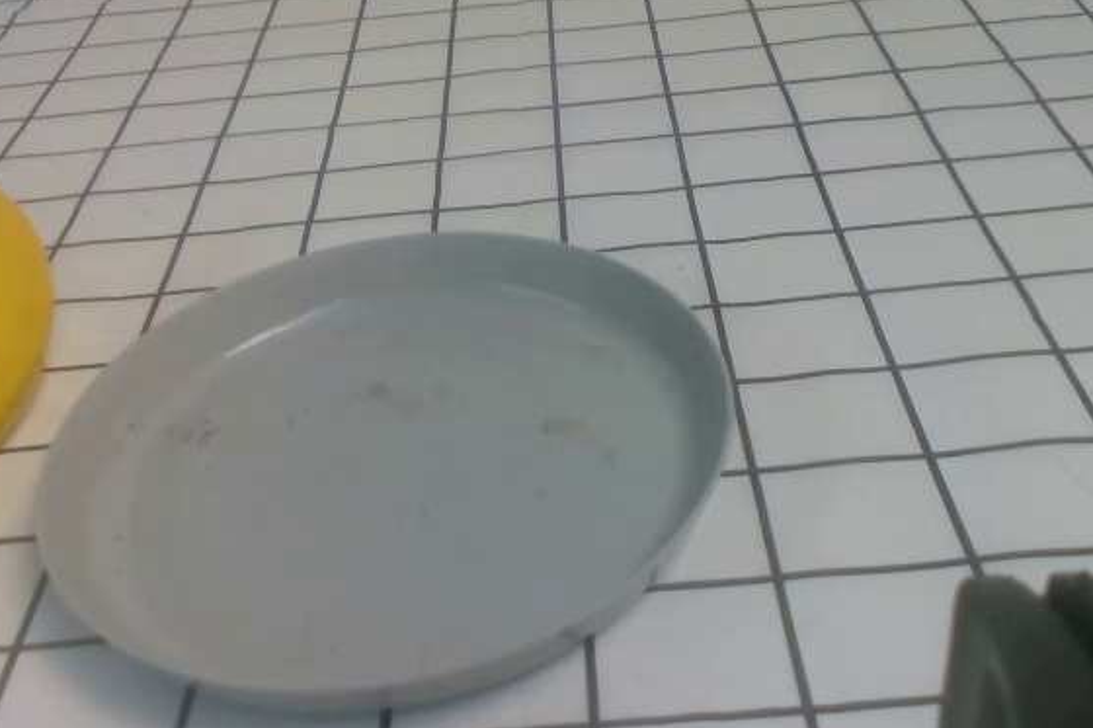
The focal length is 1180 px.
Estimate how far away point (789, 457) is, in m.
0.33
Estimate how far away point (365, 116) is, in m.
0.51
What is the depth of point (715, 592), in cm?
29.3
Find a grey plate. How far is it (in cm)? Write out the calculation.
Pixel: (391, 463)
Opposite edges: (37, 532), (730, 416)
Apparent size = sqrt((730 - 37)**2 + (532 - 416)**2) = 703 px
Physical size ~ 18.3 cm
Distance from the camera = focal length * physical size / apparent size = 1180 * 18.3 / 703 = 30.7 cm
